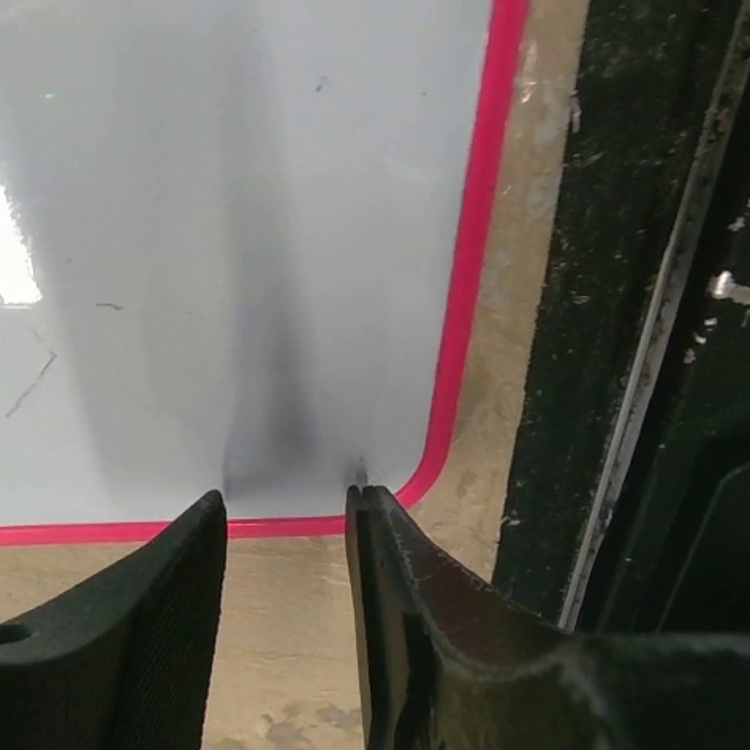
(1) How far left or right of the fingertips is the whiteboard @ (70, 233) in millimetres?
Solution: 38 millimetres to the left.
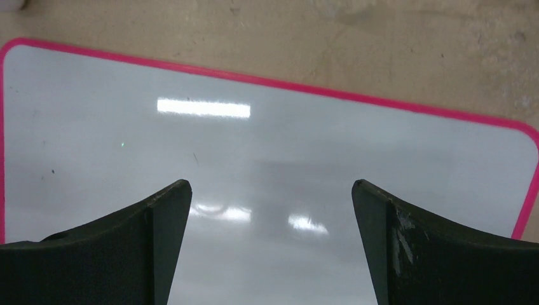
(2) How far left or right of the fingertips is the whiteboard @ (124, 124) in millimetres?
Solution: 119 millimetres to the left.
